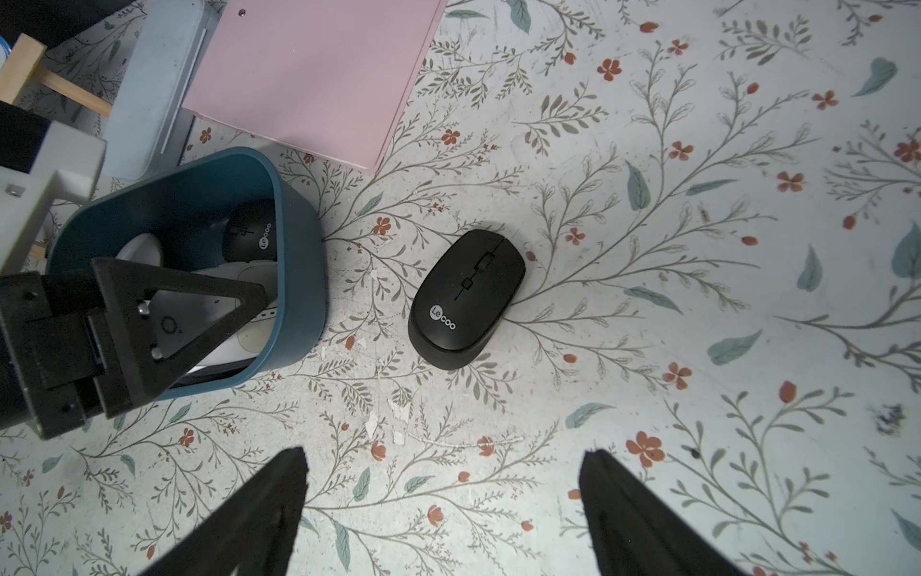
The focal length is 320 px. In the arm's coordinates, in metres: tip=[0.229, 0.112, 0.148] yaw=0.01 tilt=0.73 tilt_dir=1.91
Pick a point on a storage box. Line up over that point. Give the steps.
Storage box: pixel (293, 279)
Where the gripper would land: (502, 405)
Error right in the picture ≈ -0.133 m
Error up in the picture ≈ 0.077 m
Picture right, in the arm's axes = (cos(yaw), sin(yaw)) = (cos(0.01), sin(0.01)) = (1.000, 0.010)
Picture up, in the arm's axes = (-sin(yaw), cos(yaw)) = (-0.010, 1.000)
Move = error right * picture right + error up * picture up = -0.133 * (1.000, 0.010) + 0.077 * (-0.010, 1.000) = (-0.134, 0.076) m
Goal = tip + move = (0.229, 0.112) + (-0.134, 0.076) = (0.095, 0.188) m
Distance to move = sqrt((-0.134)^2 + 0.076^2) = 0.154 m
Lined up before moving (within 0.02 m)? 0.154 >= 0.02, so no
